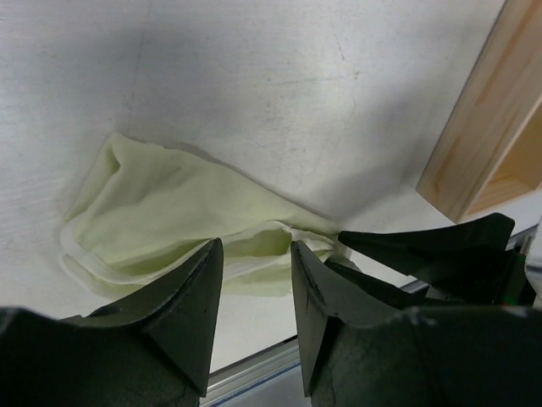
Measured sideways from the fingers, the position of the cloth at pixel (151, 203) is 5.8 cm to the left.
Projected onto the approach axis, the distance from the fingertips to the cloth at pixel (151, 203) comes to 3.1 cm.
